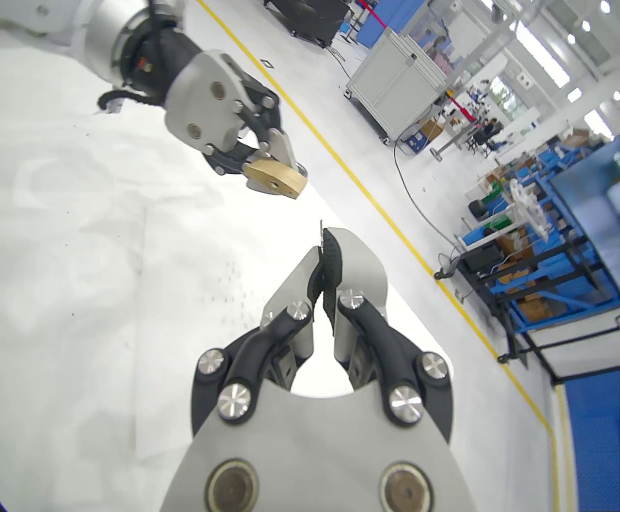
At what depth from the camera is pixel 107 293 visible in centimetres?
25.6

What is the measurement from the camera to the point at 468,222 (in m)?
3.53

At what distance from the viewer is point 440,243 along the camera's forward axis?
2580 millimetres

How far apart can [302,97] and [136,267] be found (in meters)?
2.67

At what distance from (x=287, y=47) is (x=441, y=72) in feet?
6.35

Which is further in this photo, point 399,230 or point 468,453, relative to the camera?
point 399,230

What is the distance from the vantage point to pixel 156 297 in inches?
11.09

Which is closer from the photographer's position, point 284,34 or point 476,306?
point 476,306

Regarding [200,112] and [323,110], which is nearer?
[200,112]

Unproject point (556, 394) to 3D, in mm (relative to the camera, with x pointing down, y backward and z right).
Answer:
(1717, -2342, 2708)

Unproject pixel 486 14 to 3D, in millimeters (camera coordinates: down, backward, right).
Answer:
(-2467, -2238, 1818)

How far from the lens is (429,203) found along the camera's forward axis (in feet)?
9.83

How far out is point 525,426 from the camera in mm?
1750

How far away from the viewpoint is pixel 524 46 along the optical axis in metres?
4.75

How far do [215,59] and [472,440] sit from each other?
2171 mm

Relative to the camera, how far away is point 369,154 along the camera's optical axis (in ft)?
8.79

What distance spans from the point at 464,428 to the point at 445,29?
3730 mm
